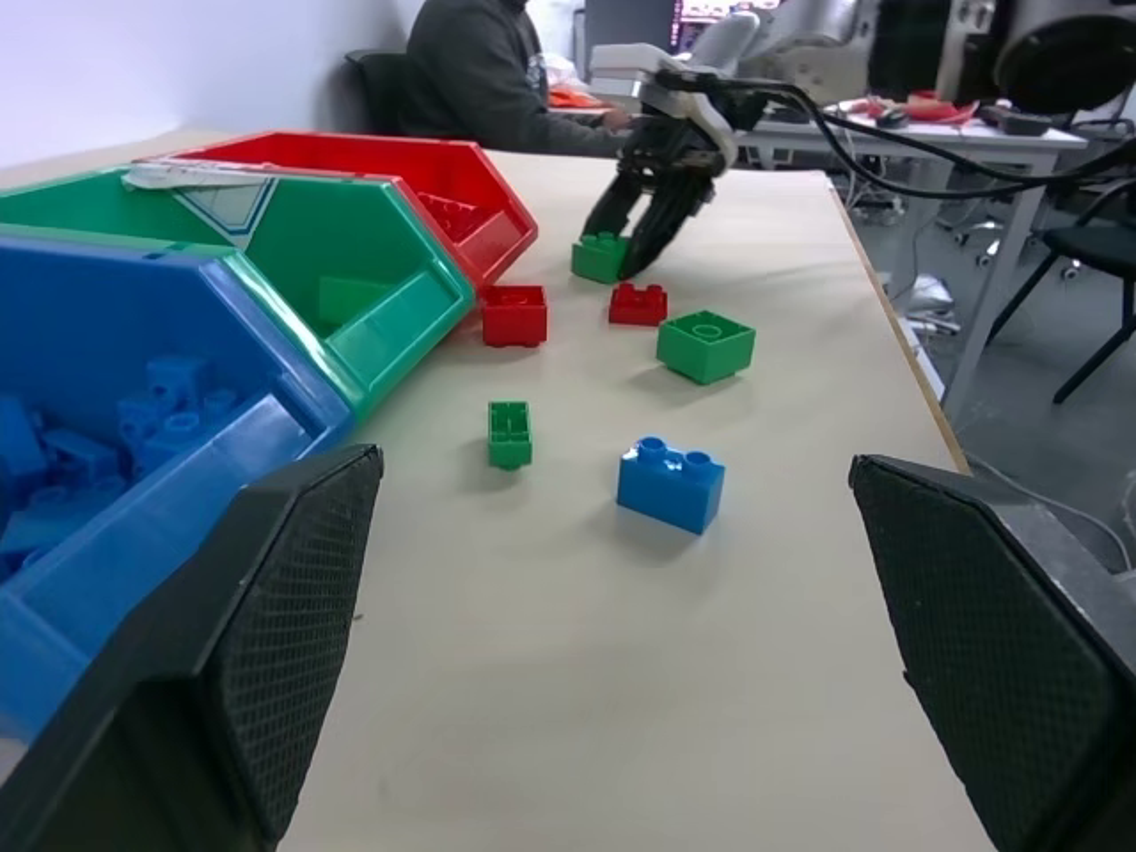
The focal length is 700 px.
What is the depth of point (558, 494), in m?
0.250
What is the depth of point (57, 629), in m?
0.134
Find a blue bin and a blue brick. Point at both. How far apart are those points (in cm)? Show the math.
Blue bin: at (180, 329), depth ≈ 22.0 cm
Blue brick: at (671, 487), depth ≈ 23.4 cm
Difference in the image plane ≈ 16.6 cm
Depth difference = 23.4 - 22.0 = 1.4 cm
Total distance = √(difference in the image plane² + depth difference²) = √(16.6² + 1.4²) = 16.7 cm
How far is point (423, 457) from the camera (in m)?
0.268
